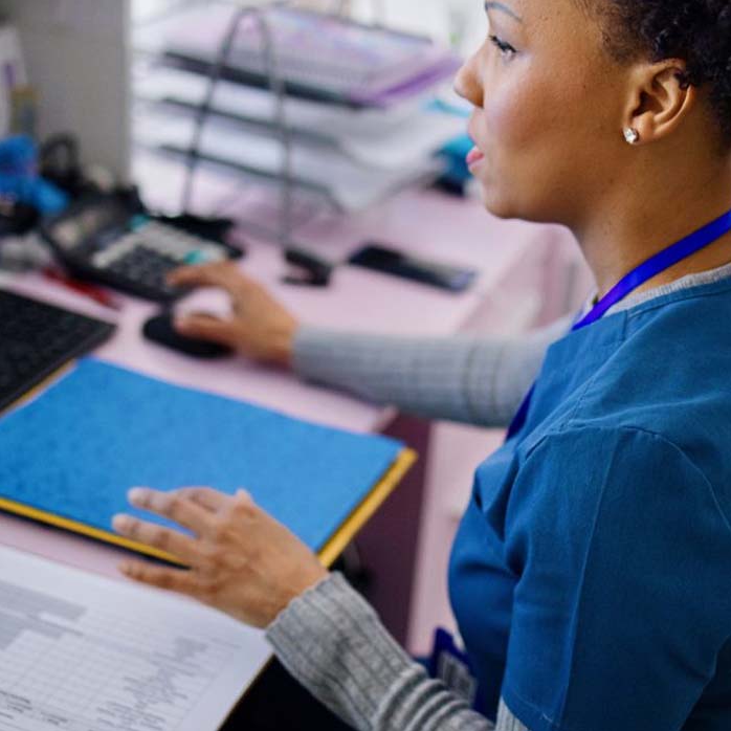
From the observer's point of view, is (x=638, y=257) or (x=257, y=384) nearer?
(x=638, y=257)

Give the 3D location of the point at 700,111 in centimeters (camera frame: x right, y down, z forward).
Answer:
(24, -18, 83)

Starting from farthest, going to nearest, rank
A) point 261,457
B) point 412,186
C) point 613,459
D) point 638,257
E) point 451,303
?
point 412,186 → point 451,303 → point 261,457 → point 638,257 → point 613,459

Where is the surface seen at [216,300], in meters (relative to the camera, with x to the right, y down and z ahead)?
(-0.19, -0.09, 1.51)

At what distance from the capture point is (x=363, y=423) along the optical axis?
1293mm

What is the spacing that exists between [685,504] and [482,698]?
362 millimetres

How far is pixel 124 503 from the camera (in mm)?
1040

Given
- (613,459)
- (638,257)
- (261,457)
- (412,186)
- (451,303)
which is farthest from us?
(412,186)

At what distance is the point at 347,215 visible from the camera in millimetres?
1816

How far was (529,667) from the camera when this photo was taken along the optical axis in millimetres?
807

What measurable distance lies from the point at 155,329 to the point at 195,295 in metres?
0.15

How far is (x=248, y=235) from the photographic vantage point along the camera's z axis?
1.71m

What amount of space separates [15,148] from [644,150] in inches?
39.5

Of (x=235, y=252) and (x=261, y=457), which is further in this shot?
(x=235, y=252)

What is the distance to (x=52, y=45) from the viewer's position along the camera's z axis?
1706 mm

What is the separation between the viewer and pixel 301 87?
168cm

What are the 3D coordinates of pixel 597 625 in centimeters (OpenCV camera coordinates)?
(15, 17, 76)

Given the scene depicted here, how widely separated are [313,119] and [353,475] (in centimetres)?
77

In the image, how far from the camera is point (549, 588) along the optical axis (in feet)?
2.58

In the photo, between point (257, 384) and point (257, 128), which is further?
point (257, 128)

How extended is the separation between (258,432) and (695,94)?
0.57 metres

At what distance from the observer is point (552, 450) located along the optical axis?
80cm

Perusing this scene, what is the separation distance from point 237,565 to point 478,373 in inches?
19.3
